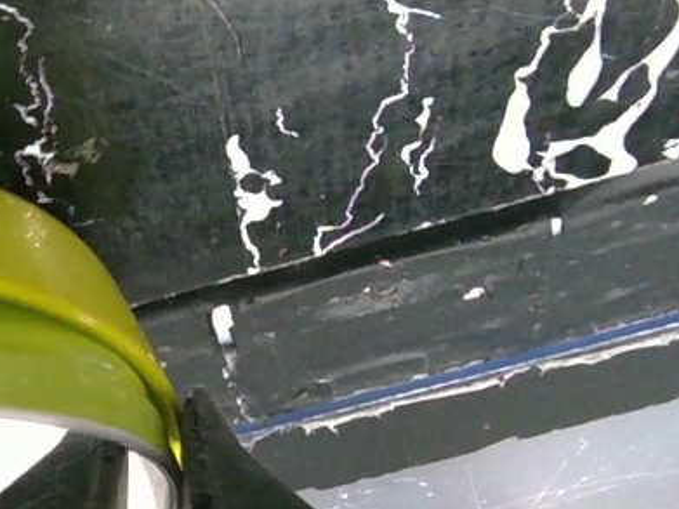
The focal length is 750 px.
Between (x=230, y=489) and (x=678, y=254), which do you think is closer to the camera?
(x=230, y=489)

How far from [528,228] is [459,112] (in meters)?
0.053

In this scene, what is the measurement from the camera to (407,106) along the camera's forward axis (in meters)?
0.178

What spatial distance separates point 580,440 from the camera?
331 mm

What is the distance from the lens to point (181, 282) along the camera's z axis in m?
0.193

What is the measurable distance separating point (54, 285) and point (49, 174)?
0.054 meters

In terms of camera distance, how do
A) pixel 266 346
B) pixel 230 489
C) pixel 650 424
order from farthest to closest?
pixel 650 424 → pixel 266 346 → pixel 230 489

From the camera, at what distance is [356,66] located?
0.543 ft

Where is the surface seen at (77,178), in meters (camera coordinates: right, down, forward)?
(-0.058, -0.017, 0.160)

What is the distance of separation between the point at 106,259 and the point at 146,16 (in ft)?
0.208

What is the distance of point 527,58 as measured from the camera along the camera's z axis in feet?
0.590

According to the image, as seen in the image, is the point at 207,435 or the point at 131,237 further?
the point at 131,237

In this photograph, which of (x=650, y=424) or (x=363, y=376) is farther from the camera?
(x=650, y=424)

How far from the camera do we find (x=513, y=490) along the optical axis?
0.350 m

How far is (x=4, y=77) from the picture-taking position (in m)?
0.138

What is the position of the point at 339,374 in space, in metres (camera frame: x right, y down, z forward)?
(-0.001, 0.039, 0.247)

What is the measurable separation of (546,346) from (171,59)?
172 millimetres

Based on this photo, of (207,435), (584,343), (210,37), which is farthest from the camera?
(584,343)

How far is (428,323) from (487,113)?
0.076 metres

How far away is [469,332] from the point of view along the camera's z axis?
0.822ft

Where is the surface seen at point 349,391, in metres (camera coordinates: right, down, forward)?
(0.003, 0.046, 0.255)

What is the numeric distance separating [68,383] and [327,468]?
0.652ft

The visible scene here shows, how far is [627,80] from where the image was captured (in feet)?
0.639
